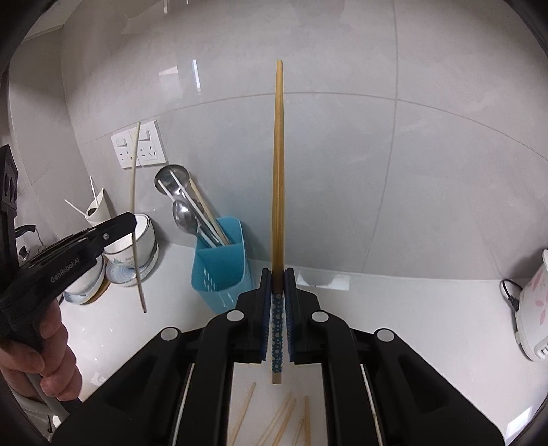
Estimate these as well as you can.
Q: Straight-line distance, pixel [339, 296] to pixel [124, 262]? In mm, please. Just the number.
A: 473
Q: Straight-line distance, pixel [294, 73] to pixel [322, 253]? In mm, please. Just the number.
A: 304
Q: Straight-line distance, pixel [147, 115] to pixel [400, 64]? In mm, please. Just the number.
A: 401
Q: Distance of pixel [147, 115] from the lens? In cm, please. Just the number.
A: 29.1
